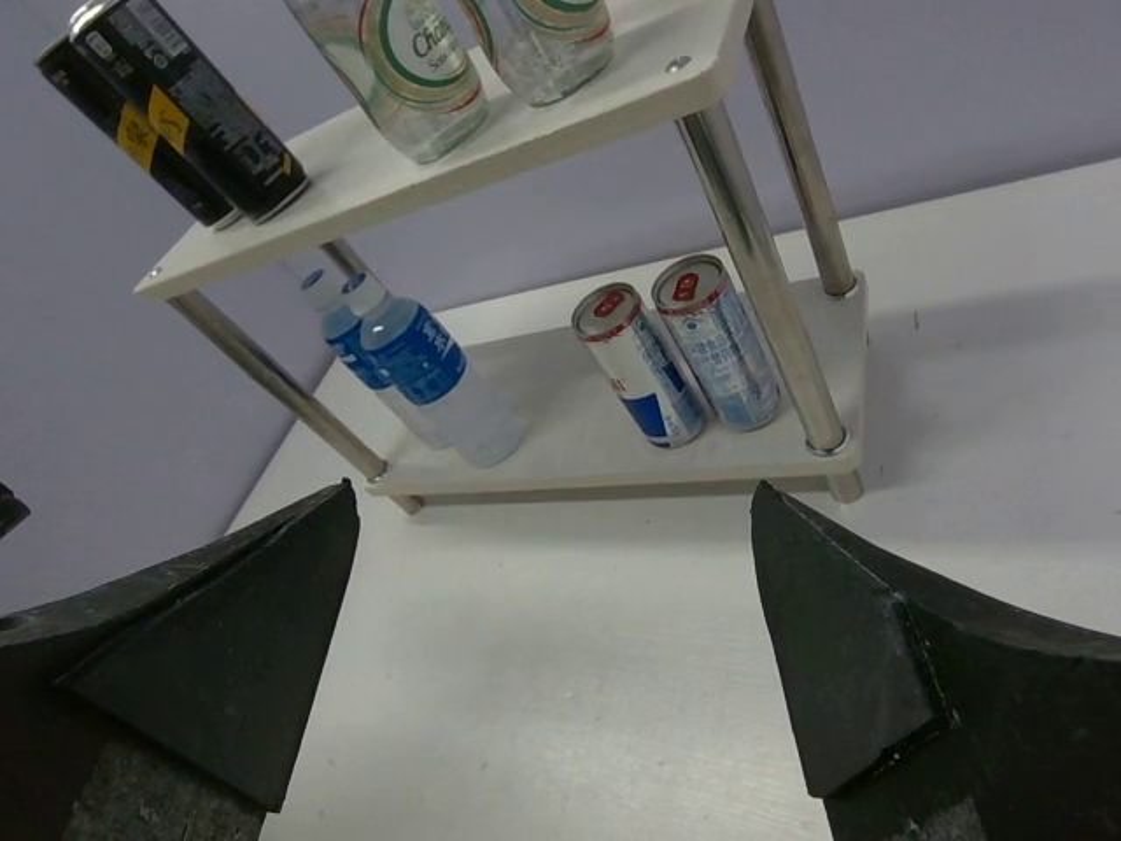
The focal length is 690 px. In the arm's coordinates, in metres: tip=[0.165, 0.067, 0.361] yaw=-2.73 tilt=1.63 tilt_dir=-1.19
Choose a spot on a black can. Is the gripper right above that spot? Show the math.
Black can: pixel (130, 39)
Going straight down, the gripper lands: below the image
Error right in the image: about -0.235 m
Error up in the image: about 0.347 m
Image right, in the arm's axes = (cos(yaw), sin(yaw)) = (cos(-2.73), sin(-2.73)) = (-0.916, -0.400)
Image up, in the arm's axes = (-sin(yaw), cos(yaw)) = (0.400, -0.916)
Move = error right * image right + error up * image up = -0.235 * (-0.916, -0.400) + 0.347 * (0.400, -0.916) = (0.354, -0.224) m
New position = tip + move = (0.165, 0.067) + (0.354, -0.224) = (0.519, -0.157) m
Length of the move = sqrt(0.354^2 + (-0.224)^2) = 0.419 m
Lined up (within 0.02 m)? 0.419 >= 0.02, so no
